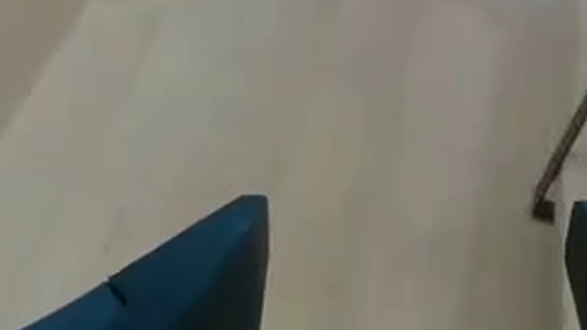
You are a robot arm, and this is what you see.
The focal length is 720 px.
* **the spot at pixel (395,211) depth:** 34.6 centimetres.
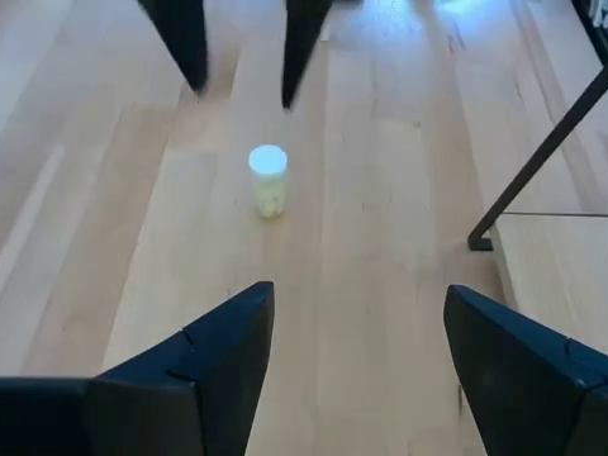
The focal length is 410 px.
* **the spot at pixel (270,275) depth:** 31.2 centimetres.
